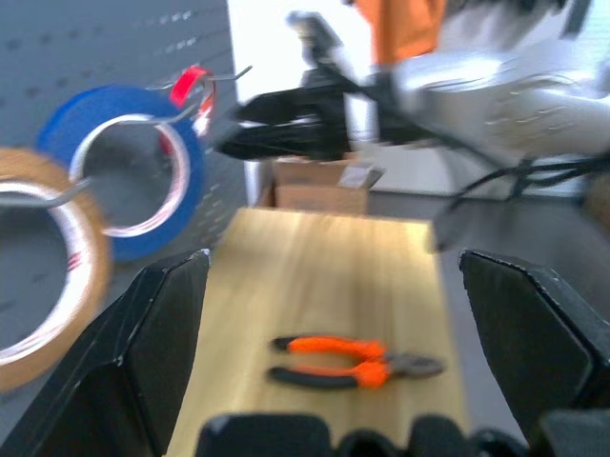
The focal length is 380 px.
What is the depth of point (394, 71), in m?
0.277
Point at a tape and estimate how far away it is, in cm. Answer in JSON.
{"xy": [29, 173], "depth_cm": 17.6}
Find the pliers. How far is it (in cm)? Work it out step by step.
Position in the image: (379, 364)
Edge pixels: (356, 340), (356, 387)
Span in pixels = 387 - 340 = 47 px
Physical span ~ 4.2 cm
Depth = focal length * physical span / span in pixels = 380 * 4.2 / 47 = 34.0 cm
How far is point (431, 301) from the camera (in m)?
0.390
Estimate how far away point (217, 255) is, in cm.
46.2
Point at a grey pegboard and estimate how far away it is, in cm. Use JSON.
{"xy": [64, 48], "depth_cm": 22.8}
